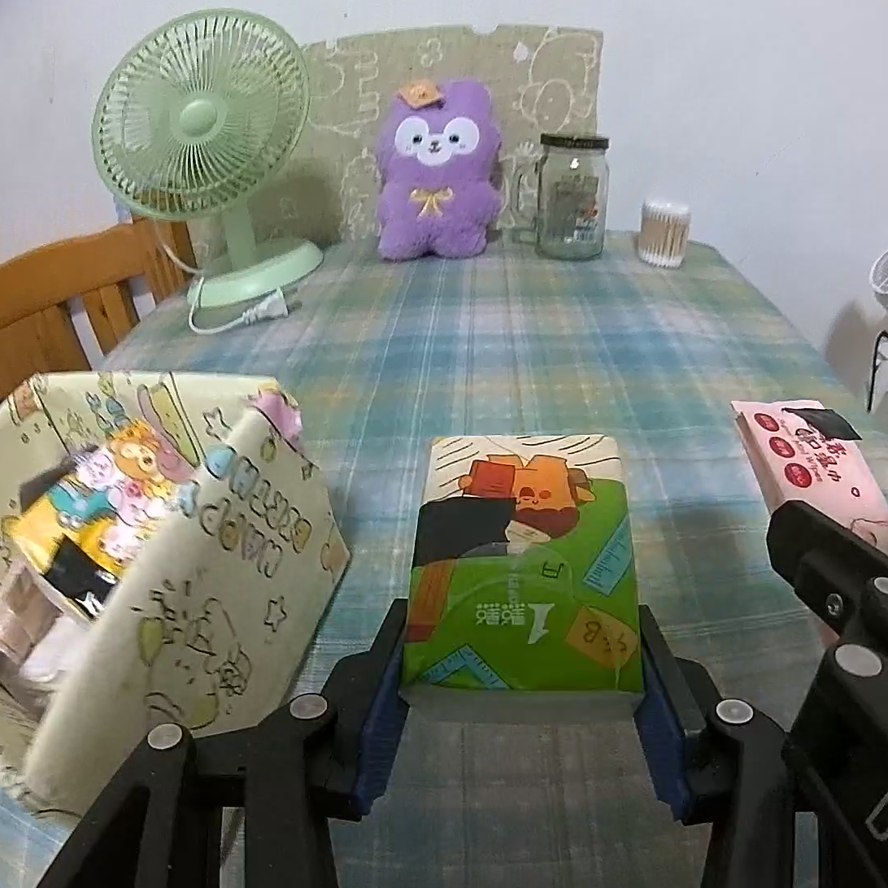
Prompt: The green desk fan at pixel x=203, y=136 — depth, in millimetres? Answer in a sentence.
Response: The range from the camera to the green desk fan at pixel x=203, y=136 is 290 millimetres.

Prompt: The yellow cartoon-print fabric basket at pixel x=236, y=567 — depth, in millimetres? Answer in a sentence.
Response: The range from the camera to the yellow cartoon-print fabric basket at pixel x=236, y=567 is 131 millimetres.

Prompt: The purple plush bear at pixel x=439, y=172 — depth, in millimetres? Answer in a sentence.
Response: The range from the camera to the purple plush bear at pixel x=439, y=172 is 439 millimetres.

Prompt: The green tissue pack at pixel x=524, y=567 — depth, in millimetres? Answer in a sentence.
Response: The range from the camera to the green tissue pack at pixel x=524, y=567 is 107 millimetres.

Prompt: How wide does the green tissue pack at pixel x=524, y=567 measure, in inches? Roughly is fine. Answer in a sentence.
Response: To grasp the green tissue pack at pixel x=524, y=567, the gripper must open about 2 inches.

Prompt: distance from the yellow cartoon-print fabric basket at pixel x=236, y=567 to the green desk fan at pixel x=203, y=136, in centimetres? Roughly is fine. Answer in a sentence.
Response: The distance separating the yellow cartoon-print fabric basket at pixel x=236, y=567 and the green desk fan at pixel x=203, y=136 is roughly 41 centimetres.

